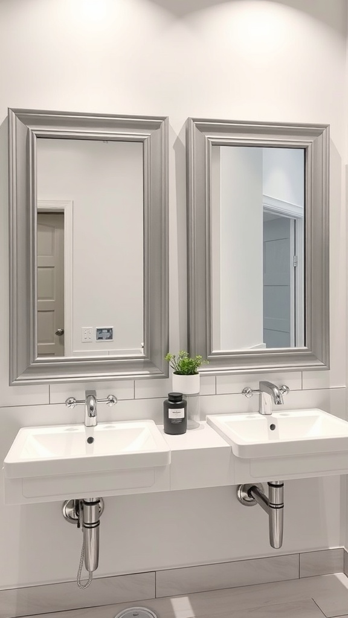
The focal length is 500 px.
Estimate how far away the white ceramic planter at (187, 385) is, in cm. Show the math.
Edges: (172, 384), (200, 384)
True size ~ 10.5 cm
Size in pixels = 200 - 172 = 28 px
Depth = focal length * true size / size in pixels = 500 * 10.5 / 28 = 187.5 cm
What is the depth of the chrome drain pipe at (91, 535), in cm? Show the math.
Edges: (92, 499), (89, 573)
True size ~ 25.6 cm
Size in pixels = sqrt((92 - 89)**2 + (573 - 499)**2) = 74 px
Depth = focal length * true size / size in pixels = 500 * 25.6 / 74 = 173.0 cm
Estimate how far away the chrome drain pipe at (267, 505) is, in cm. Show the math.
Edges: (275, 481), (275, 549)
True size ~ 25.2 cm
Size in pixels = 549 - 481 = 68 px
Depth = focal length * true size / size in pixels = 500 * 25.2 / 68 = 185.3 cm
